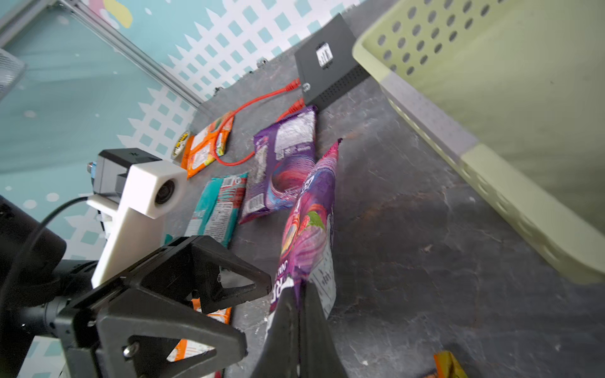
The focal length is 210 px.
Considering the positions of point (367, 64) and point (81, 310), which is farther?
point (367, 64)

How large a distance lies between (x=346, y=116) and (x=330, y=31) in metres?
0.172

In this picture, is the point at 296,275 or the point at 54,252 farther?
the point at 54,252

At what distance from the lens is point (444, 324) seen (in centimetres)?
14.5

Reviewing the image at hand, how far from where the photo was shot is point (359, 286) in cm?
18.7

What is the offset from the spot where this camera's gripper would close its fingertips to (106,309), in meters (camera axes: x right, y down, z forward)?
(-0.106, 0.015, 0.022)

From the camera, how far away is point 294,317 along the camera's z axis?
0.073 m

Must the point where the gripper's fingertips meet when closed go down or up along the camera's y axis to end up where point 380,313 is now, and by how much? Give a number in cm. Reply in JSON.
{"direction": "down", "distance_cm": 4.7}

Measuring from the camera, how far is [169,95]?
763 mm

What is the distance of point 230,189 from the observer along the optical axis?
35.5 centimetres

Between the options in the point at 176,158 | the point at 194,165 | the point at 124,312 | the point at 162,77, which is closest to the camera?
the point at 124,312

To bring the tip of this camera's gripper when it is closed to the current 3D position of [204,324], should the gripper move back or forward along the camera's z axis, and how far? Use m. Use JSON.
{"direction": "forward", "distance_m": 0.031}

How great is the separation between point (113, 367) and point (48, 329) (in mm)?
89

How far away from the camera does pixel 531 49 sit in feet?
0.580

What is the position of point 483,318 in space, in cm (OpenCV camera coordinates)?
(11.9, 8.1, 13.5)

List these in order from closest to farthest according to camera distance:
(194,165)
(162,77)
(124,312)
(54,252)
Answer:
(124,312) → (54,252) → (194,165) → (162,77)

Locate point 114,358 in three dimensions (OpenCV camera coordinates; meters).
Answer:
(-0.104, 0.093, 0.121)

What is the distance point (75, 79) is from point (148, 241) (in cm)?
69.6

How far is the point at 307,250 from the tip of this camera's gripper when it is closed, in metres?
0.023

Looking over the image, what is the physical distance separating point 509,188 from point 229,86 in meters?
0.696

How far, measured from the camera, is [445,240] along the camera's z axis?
16.3 centimetres

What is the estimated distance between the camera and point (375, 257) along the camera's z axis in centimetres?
19.0

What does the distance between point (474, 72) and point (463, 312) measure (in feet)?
0.638

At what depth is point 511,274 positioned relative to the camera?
135mm

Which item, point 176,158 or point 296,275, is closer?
point 296,275

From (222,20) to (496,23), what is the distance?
55.0cm

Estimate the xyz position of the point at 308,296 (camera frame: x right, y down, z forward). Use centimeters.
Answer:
(0.4, 4.1, 8.2)
